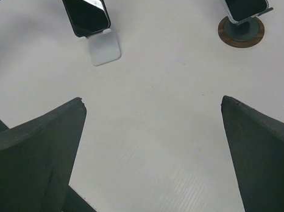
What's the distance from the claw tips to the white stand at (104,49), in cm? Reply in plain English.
Distance from the fingertips to the white stand at (104,49): 41.3 cm.
